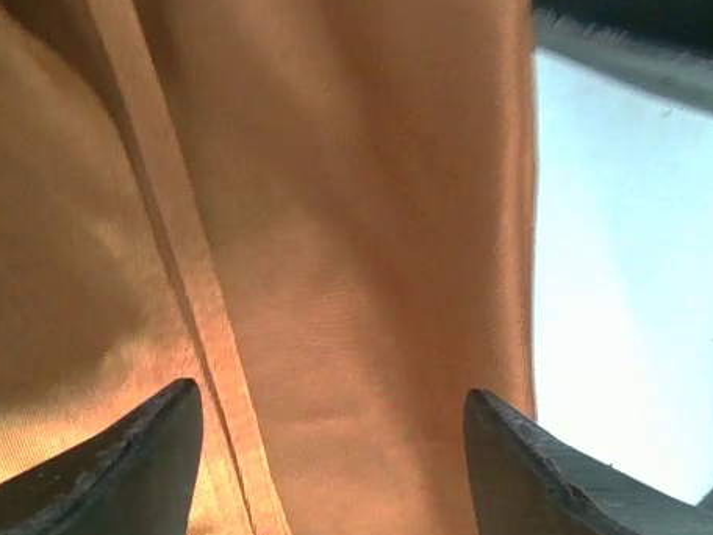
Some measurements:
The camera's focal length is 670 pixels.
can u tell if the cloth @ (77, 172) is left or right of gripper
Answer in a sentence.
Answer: The lateral correction needed for the cloth @ (77, 172) is to the left.
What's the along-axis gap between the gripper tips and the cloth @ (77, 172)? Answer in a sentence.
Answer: The forward offset of the cloth @ (77, 172) from the gripper's fingertips along the gripper's axis is 3.9 centimeters.
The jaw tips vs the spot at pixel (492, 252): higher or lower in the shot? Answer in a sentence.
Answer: In the shot, the jaw tips appear lower than the spot at pixel (492, 252).
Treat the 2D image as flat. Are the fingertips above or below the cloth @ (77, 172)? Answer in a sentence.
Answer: The fingertips appear below the cloth @ (77, 172) in the 2D image.
